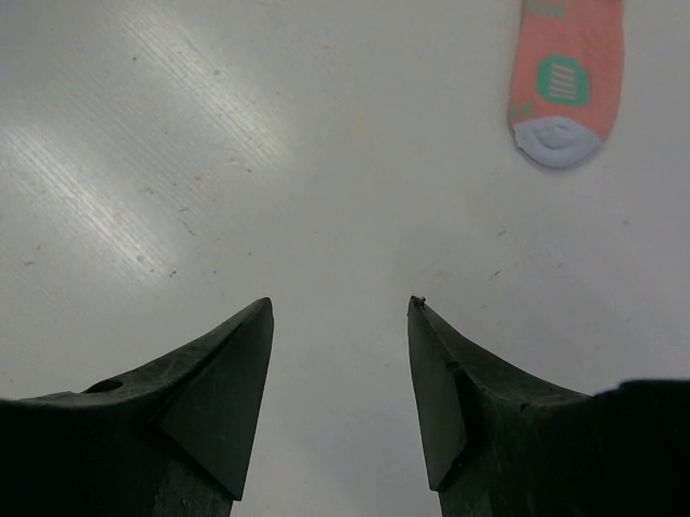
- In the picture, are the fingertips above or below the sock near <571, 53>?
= below
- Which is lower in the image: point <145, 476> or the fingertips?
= point <145, 476>
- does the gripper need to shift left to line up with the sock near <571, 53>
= no
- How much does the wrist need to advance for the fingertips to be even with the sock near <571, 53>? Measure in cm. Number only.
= 27.7
